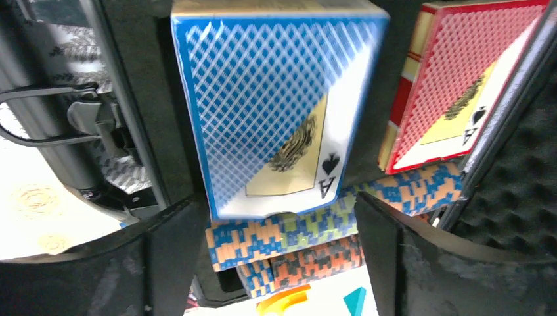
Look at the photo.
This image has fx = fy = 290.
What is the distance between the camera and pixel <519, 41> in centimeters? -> It's roughly 13.7 centimeters from the lens.
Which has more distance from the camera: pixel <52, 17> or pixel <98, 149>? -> I'd go with pixel <98, 149>.
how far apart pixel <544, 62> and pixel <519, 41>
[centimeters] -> Around 3.3 centimeters.
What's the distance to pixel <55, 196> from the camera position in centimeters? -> 17.9 centimeters.
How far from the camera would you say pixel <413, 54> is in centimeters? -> 12.9 centimeters from the camera.
